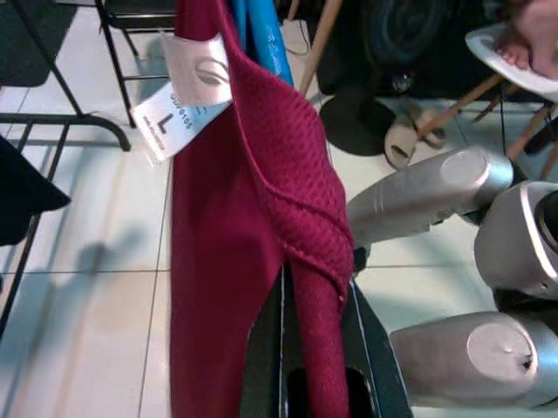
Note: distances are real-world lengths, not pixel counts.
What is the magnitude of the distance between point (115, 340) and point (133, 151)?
0.608 m

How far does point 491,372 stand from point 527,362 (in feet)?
0.095

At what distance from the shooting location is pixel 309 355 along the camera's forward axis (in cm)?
6.4

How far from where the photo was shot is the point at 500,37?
3.093 ft

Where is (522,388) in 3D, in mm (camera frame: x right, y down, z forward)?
(205, 153, 293)

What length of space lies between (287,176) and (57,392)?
0.996 metres

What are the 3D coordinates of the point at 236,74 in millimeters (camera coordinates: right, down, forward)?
(-9, -29, 78)

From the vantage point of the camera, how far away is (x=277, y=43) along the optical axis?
0.093m

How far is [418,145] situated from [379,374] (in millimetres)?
1380

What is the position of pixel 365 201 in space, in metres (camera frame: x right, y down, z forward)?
(0.133, -0.008, 0.537)

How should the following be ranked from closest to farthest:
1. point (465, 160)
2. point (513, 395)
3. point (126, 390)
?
point (513, 395), point (465, 160), point (126, 390)

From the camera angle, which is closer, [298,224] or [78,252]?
[298,224]

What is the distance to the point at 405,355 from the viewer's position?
1.228 feet

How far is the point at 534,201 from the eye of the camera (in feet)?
1.066

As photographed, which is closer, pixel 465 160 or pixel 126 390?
pixel 465 160

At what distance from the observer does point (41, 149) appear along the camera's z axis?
1.127 meters

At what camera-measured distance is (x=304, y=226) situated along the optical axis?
2.68 inches

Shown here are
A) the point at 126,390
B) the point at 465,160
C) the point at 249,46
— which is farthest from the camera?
the point at 126,390

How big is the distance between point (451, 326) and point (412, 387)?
7.9 centimetres

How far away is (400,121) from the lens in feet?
4.149

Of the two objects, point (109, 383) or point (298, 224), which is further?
point (109, 383)

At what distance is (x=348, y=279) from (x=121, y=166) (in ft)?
3.957

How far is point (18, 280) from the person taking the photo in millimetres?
837
